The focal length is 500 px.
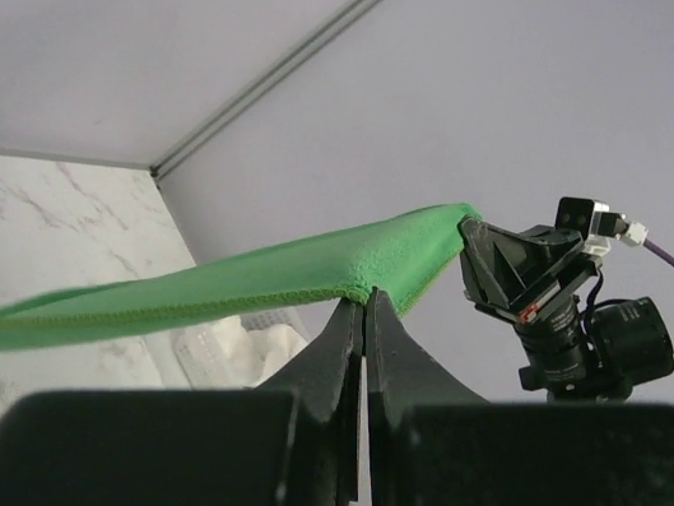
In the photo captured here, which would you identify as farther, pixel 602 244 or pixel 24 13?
pixel 24 13

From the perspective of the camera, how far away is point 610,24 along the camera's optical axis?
0.735m

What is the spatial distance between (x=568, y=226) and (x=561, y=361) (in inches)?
4.98

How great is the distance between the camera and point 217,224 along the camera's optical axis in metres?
1.039

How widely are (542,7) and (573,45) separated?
8.2 cm

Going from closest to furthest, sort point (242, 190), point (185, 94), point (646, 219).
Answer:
point (646, 219) → point (185, 94) → point (242, 190)

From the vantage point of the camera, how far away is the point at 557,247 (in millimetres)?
411

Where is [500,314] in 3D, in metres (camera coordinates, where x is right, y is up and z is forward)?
(0.136, -0.051, 0.410)

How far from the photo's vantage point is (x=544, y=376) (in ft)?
1.500

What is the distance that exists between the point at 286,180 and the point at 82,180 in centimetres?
34.9

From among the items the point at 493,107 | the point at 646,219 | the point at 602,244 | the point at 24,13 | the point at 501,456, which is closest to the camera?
the point at 501,456

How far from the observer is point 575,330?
43.5 centimetres

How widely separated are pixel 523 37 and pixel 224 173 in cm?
61.2

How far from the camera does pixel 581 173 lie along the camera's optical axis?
77.2 centimetres

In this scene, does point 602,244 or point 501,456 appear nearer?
point 501,456

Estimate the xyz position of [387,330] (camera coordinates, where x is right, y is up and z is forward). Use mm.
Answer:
(11, -16, 106)

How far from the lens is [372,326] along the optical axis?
110 mm

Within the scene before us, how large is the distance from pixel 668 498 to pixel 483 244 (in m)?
0.380

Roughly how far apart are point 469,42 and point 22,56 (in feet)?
2.138

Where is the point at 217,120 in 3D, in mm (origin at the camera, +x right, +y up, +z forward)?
(-237, 263, 997)

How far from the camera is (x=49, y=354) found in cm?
65.4

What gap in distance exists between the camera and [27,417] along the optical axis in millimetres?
35

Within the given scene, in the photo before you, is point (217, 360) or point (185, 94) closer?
point (217, 360)
